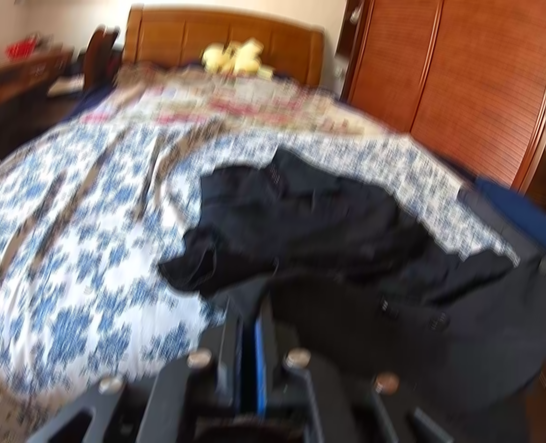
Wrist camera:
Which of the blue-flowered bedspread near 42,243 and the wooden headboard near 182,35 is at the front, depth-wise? The blue-flowered bedspread is closest.
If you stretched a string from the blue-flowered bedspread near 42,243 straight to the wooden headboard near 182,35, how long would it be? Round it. It's about 74 inches.
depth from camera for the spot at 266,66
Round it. About 74 inches from the camera.
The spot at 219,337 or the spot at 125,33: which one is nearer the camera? Looks like the spot at 219,337.
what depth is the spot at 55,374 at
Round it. 7 inches from the camera.
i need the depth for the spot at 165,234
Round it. Maybe 16 inches.
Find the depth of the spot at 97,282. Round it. The depth is 11 inches.
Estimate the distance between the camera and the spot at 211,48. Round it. Roughly 63 inches.
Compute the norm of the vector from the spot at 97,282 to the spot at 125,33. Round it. Looks like 79 inches.
